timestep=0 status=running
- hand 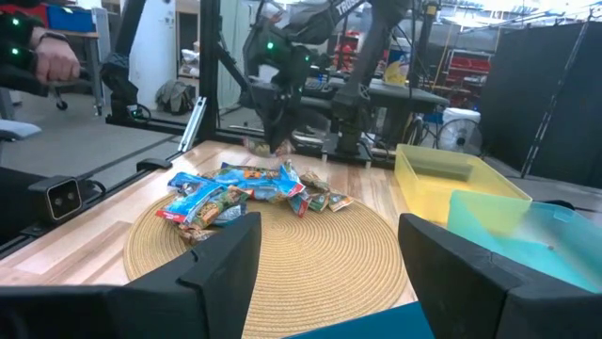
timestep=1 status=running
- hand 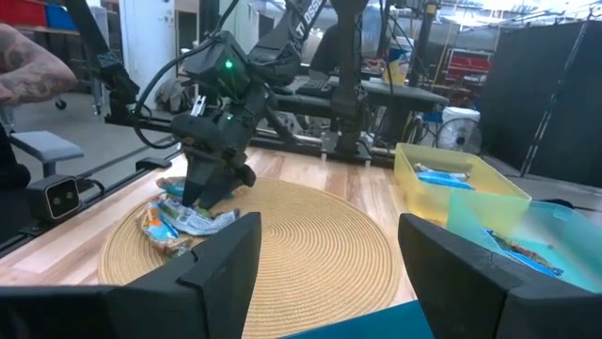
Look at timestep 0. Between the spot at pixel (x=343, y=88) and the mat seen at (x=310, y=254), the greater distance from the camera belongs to the spot at pixel (x=343, y=88).
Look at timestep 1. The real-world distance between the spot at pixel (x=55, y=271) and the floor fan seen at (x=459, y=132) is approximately 112.5 in.
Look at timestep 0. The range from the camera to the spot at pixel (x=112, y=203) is 16.5 in.
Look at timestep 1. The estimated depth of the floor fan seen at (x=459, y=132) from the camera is 103.4 in.
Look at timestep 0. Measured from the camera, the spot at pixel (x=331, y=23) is 21.6 in away.
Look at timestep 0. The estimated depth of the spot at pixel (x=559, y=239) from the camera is 19.2 in.
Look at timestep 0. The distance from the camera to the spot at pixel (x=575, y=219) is 18.5 in.
